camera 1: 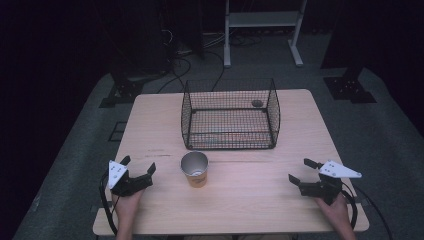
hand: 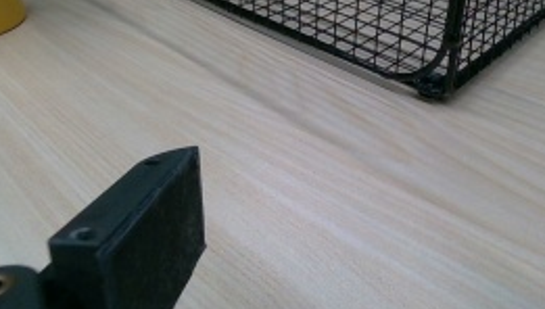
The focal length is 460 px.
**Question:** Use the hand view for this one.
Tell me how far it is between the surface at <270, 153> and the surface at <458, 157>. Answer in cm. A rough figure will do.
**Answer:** 8 centimeters

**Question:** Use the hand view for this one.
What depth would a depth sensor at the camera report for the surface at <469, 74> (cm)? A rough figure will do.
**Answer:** 22 centimeters

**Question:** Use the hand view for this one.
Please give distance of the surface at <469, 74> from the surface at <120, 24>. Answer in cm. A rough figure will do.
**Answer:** 22 centimeters

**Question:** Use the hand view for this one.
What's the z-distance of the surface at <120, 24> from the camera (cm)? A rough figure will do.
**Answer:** 30 centimeters

